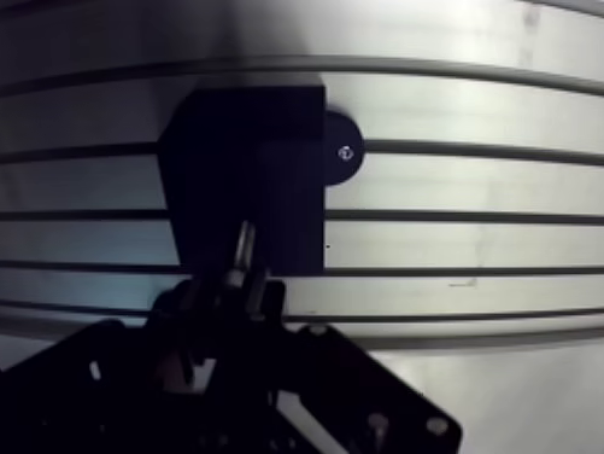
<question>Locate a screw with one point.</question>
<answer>column 342, row 152</answer>
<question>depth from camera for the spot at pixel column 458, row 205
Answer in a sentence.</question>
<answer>The range from the camera to the spot at pixel column 458, row 205 is 11.4 inches.</answer>
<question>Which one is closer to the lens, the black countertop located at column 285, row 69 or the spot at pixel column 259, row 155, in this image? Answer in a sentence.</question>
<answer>The camera can't see the black countertop from here.</answer>
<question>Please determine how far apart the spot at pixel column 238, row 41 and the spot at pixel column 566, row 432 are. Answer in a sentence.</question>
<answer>The actual distance between the spot at pixel column 238, row 41 and the spot at pixel column 566, row 432 is close to 22.0 inches.</answer>
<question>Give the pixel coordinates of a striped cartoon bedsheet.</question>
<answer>This image doesn't seem to have a striped cartoon bedsheet in it.</answer>
